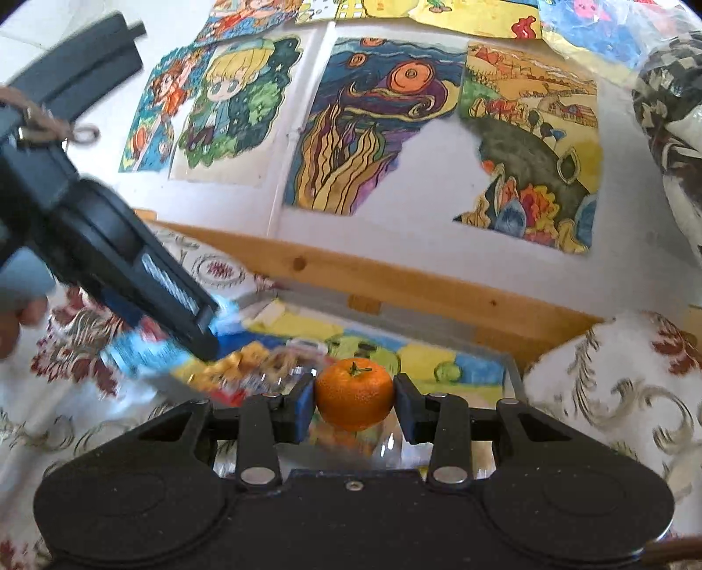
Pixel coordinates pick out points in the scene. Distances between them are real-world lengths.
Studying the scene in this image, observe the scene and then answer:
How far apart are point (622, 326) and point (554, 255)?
0.195 metres

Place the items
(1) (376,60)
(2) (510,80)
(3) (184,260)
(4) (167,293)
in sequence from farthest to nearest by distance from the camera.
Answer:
(1) (376,60), (2) (510,80), (3) (184,260), (4) (167,293)

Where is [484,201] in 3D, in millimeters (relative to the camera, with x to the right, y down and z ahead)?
(205, -161, 475)

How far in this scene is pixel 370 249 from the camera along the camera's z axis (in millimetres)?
528

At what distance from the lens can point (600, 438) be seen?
0.211 metres

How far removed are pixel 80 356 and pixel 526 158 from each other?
659mm

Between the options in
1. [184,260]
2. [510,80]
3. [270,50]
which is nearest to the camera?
[184,260]

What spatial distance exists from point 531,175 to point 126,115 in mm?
1028

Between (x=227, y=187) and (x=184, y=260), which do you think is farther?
(x=227, y=187)

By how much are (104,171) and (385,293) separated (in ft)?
2.929

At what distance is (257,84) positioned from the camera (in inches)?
21.60

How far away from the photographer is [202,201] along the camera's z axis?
1.966ft

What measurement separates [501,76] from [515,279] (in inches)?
14.36

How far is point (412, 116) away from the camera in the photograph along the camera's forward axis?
0.486 m

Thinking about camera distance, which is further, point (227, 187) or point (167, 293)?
point (227, 187)

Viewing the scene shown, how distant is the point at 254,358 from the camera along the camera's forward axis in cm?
32.2

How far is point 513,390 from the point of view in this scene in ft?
1.087

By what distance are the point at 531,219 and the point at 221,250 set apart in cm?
50.7

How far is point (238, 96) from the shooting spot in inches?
22.09

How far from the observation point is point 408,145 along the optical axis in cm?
49.4

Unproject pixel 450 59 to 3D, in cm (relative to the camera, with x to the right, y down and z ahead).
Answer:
(17.2, -43.9, 45.5)

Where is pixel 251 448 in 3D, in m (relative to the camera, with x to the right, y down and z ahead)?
(-0.023, 0.033, 0.066)
